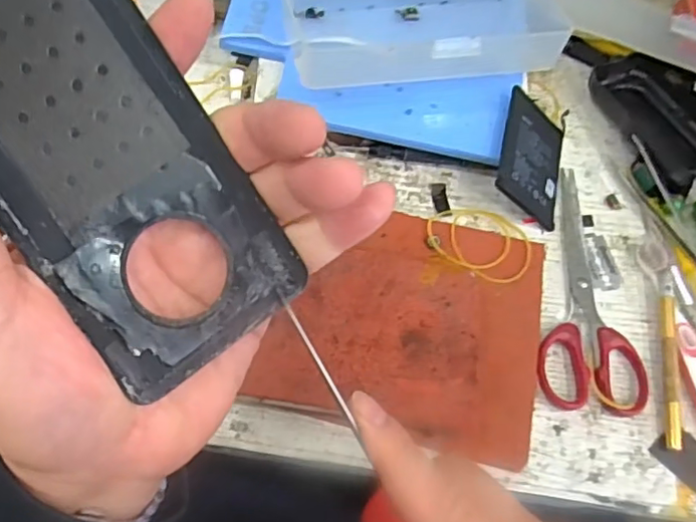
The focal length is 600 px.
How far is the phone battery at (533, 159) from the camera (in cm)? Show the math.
Opposite edges: (515, 86), (550, 231)
True size ~ 10.3 cm
Apparent size = sqrt((550 - 515)**2 + (231 - 86)**2) = 149 px
Distance from the camera = focal length * true size / apparent size = 600 * 10.3 / 149 = 41.5 cm
